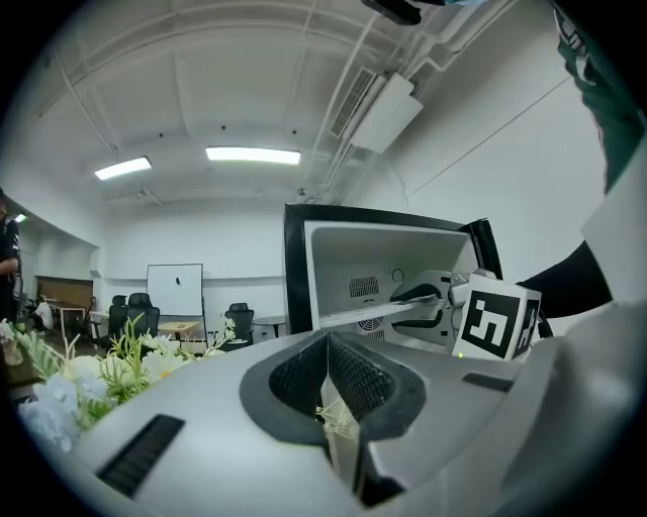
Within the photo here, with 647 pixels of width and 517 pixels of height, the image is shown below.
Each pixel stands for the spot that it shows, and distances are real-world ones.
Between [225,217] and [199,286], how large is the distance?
1410 mm

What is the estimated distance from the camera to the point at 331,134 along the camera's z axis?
2.014 m

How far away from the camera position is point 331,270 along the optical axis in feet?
1.209

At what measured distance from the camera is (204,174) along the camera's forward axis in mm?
2162

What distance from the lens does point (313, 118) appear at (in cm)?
175.8

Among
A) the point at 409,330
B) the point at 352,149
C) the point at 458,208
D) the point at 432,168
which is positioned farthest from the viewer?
the point at 352,149

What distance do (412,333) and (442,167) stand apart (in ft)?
6.363

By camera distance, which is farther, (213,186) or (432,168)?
(213,186)

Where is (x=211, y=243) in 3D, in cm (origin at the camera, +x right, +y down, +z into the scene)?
(-217.7, -23.5, 253.5)

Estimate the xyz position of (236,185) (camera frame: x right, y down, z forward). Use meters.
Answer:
(-1.685, -1.340, 2.496)

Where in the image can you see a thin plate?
[369, 315]

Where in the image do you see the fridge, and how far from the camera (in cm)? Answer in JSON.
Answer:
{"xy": [333, 237], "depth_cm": 20.2}

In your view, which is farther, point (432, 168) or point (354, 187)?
point (354, 187)

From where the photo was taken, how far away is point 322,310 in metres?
0.348

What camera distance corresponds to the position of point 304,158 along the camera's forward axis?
237.1 cm

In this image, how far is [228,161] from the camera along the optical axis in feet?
6.884

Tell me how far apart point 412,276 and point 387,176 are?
86.25 inches

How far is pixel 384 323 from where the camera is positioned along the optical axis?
0.363 meters

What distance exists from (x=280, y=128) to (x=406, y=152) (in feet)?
6.046
